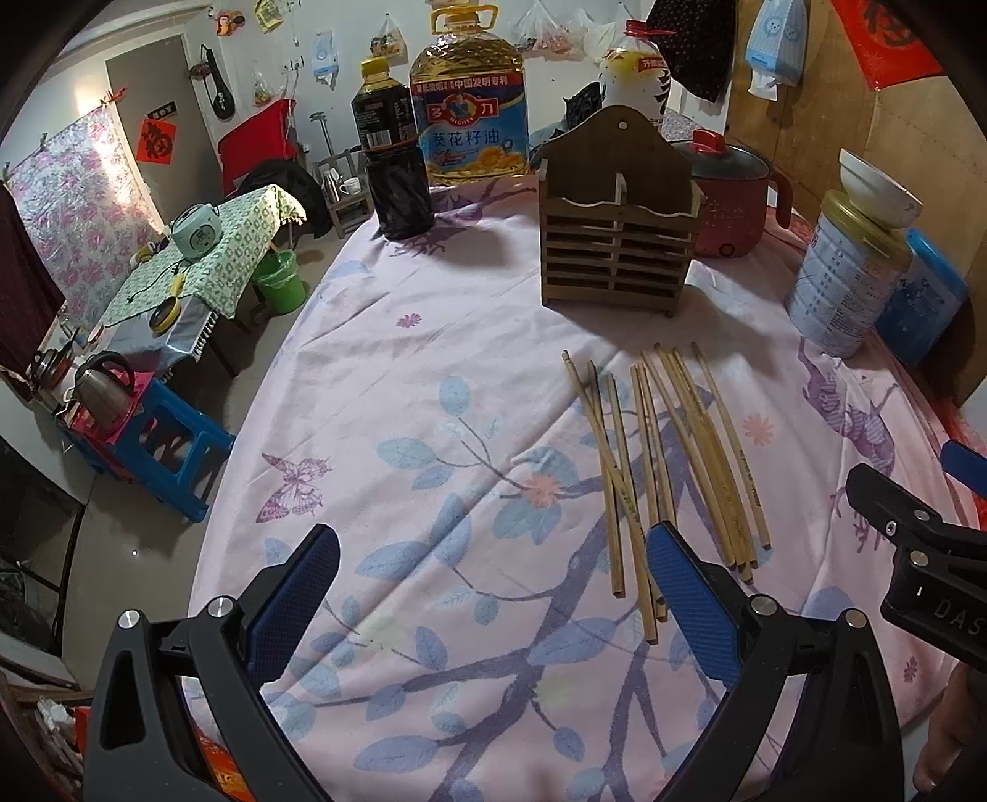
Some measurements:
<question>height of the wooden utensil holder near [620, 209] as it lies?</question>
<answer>Approximately 18.0 centimetres</answer>
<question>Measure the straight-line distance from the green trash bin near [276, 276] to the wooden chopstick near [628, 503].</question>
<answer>Approximately 178.3 centimetres</answer>
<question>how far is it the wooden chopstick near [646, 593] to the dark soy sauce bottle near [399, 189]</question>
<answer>Approximately 51.3 centimetres</answer>
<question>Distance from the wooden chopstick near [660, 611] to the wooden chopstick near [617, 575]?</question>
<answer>Approximately 4.0 centimetres</answer>
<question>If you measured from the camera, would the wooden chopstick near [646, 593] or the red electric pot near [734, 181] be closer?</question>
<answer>The wooden chopstick</answer>
